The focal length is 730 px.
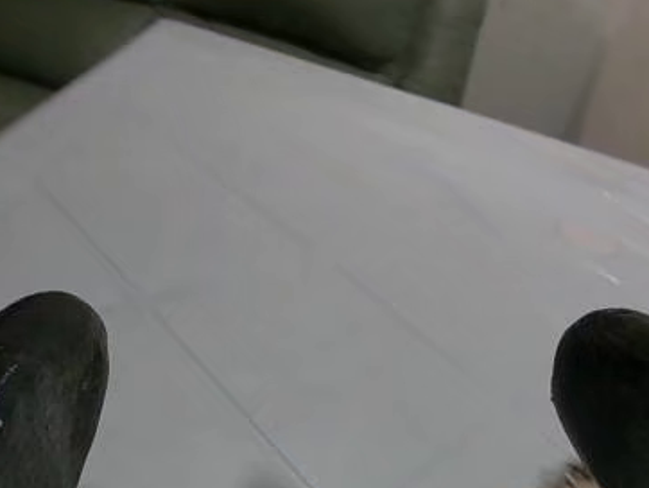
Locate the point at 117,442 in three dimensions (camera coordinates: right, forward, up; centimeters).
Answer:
(-5.9, 20.3, -5.7)

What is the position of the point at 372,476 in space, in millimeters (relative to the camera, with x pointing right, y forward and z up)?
(15, 228, -73)

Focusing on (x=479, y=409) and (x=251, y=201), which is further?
(x=251, y=201)

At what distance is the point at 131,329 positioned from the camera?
0.841ft

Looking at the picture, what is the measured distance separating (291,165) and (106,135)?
0.13m

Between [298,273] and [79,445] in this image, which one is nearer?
[79,445]

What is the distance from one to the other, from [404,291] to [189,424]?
0.17 metres

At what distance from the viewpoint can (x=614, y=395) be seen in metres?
0.09

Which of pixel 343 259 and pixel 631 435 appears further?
pixel 343 259

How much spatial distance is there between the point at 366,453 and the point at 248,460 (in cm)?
4.3

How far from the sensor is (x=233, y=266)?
0.33 meters

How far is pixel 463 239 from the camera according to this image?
475 mm

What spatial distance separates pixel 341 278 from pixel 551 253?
216 millimetres

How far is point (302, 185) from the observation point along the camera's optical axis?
47.0cm

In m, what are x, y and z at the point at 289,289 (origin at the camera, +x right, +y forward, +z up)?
(-0.016, 0.327, -0.021)

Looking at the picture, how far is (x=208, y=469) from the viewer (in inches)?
8.12

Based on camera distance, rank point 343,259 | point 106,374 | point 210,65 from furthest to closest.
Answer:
1. point 210,65
2. point 343,259
3. point 106,374

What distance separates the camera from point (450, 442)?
0.26m

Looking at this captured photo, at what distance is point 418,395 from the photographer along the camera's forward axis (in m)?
0.28

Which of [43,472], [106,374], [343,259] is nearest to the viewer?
[43,472]

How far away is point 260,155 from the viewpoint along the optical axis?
1.647 feet

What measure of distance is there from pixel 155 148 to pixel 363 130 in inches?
10.84

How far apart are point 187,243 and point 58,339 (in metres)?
0.26
